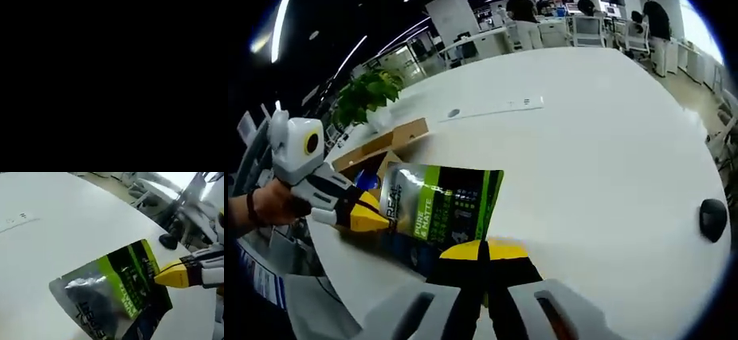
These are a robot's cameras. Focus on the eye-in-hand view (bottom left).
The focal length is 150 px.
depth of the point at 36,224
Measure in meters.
Approx. 0.318 m.

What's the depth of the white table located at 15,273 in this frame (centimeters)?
Approx. 20.8 cm.

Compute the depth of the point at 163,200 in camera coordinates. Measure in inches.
Approx. 72.7 in.

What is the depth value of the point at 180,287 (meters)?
Approx. 0.174 m.

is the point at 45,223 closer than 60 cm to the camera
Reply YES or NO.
YES.

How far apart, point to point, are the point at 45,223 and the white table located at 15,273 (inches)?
Approx. 6.6 in.

